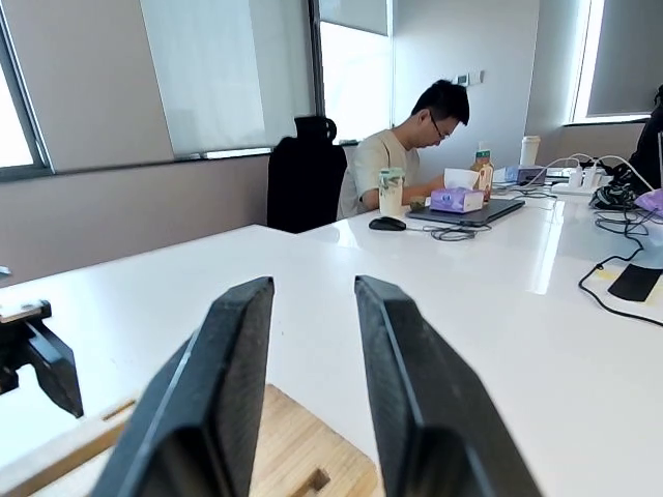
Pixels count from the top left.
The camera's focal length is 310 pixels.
the spot at (301, 452) further than 10 cm from cam
(Y/N)
=> Y
What depth would a depth sensor at the camera report for the spot at (313, 448)? Tell me briefly.
=> Roughly 23.6 cm from the viewpoint.
Work out how far the spot at (265, 301) is from the camera's viewpoint. Tell me briefly.
=> 8.7 cm, roughly.
From this vantage point, how far off is the spot at (627, 393)? Tell me briefly.
=> The camera is 28.5 cm from the spot at (627, 393).
The spot at (579, 281) and the spot at (26, 319): which of them is farther from the lens? Tell me briefly.
=> The spot at (579, 281) is the farther one.
Tell me the distance between the camera and the spot at (47, 179). Tell me briefly.
=> Somewhere near 104.9 cm.
